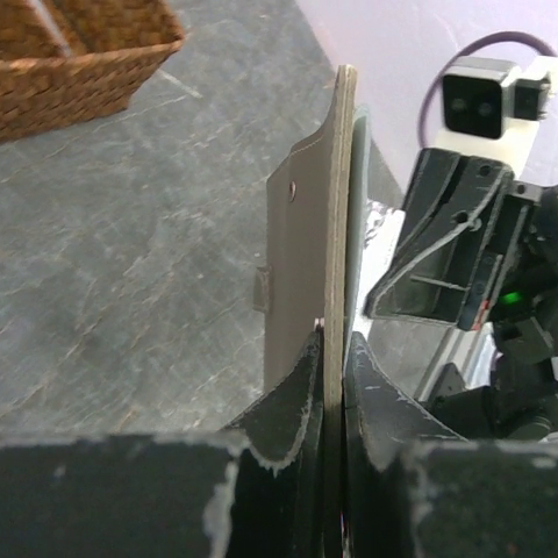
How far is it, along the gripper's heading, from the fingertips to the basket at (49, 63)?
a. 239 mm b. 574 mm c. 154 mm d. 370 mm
c
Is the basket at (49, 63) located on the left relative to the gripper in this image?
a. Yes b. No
a
